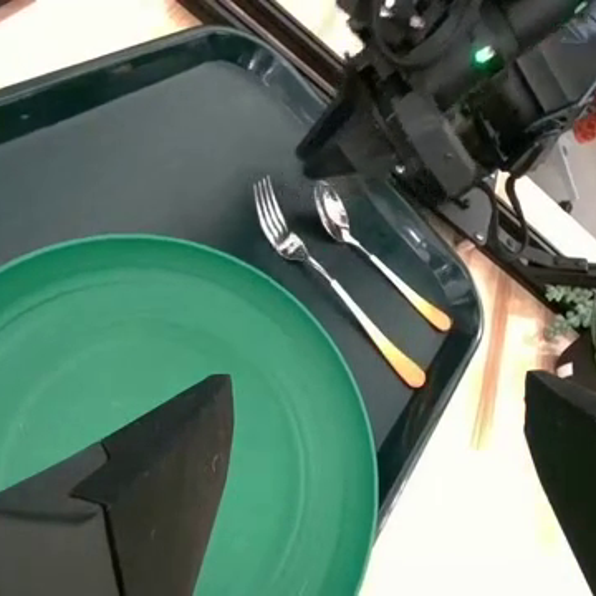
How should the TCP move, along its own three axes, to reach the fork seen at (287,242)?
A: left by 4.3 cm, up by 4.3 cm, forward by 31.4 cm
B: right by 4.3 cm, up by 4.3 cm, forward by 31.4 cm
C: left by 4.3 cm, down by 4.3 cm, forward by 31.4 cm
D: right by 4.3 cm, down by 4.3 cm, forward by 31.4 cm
C
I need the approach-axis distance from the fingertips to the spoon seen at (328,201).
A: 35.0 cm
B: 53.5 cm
A
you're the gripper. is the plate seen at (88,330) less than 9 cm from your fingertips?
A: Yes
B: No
B
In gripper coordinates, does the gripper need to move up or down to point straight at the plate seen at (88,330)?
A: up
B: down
B
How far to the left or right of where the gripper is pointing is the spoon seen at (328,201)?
Left by 1.1 cm.
